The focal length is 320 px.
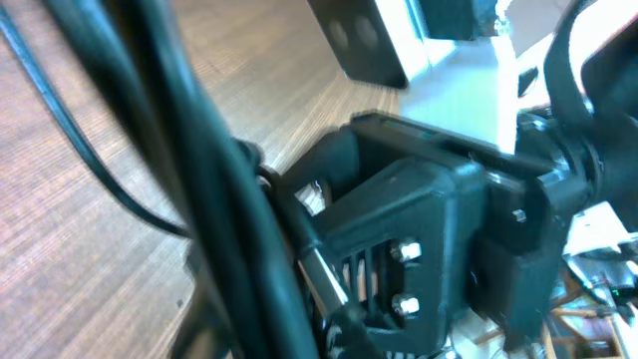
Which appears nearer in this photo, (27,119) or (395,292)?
(395,292)

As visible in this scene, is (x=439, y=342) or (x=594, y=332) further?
(x=594, y=332)

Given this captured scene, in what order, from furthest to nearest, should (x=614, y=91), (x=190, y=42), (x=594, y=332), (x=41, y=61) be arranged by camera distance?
(x=594, y=332) → (x=190, y=42) → (x=41, y=61) → (x=614, y=91)

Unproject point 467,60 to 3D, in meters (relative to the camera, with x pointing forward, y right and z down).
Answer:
(0.100, 0.046, -0.038)

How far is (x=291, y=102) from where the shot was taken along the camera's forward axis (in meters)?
0.495

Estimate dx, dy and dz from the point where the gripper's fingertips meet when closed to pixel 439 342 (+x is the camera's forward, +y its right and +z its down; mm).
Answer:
(15, 42, 22)

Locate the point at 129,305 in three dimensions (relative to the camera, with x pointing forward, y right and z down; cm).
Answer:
(24.7, -14.7, 9.7)

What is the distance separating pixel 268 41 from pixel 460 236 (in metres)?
0.515

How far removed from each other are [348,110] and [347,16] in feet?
1.620

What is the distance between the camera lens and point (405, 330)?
0.356 ft

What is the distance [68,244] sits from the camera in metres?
0.240

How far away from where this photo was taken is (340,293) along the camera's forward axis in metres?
0.079

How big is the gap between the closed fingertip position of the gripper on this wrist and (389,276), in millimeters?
25

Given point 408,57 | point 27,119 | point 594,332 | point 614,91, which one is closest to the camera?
point 408,57

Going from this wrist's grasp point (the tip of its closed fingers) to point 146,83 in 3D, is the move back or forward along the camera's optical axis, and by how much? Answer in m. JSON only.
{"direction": "back", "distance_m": 0.043}

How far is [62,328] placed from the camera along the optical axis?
217mm

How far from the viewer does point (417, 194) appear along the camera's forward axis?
8.6cm

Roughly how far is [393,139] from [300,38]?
1.806 ft

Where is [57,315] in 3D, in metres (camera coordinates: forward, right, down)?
(0.219, -0.179, 0.092)

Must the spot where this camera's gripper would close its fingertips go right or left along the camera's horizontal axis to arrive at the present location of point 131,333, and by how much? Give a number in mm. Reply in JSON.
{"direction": "left", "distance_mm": 140}

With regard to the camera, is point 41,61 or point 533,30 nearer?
point 41,61

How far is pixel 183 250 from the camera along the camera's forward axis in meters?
0.293

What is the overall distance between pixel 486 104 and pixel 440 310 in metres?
0.068

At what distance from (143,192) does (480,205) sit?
0.944 feet

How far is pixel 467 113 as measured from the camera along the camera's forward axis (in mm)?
111

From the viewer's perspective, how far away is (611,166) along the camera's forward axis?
0.430 ft
